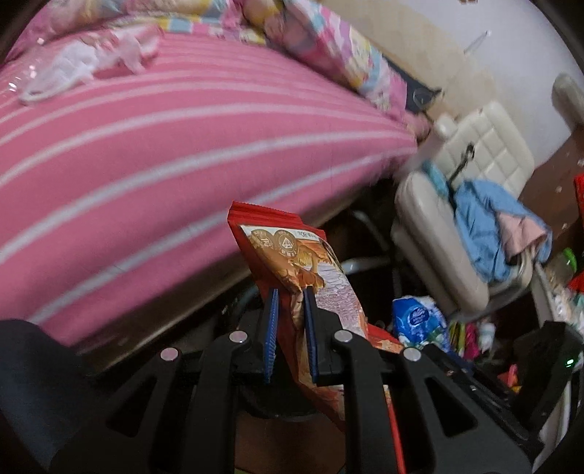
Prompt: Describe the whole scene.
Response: A gripper with dark jaws holds a red-edged item with a pale printed front above a dark floor. Behind it is a bed with a pink and white striped cover and colourful patterned fabric near the far end. To the right is a cream padded seat with blue and pinkish cloth on it, and some clutter lies below.

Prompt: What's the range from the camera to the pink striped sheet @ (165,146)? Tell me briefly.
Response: It's 176 mm away.

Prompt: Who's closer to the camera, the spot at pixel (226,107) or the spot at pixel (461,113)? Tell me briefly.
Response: Should be the spot at pixel (226,107).

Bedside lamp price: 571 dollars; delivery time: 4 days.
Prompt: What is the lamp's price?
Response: 571 dollars

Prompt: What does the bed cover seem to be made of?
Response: Woven fabric, perhaps cotton.

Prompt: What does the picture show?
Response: A gripper holding a red-edged packet-like item beside a bed with a pink striped cover, with a cream padded seat to the right.

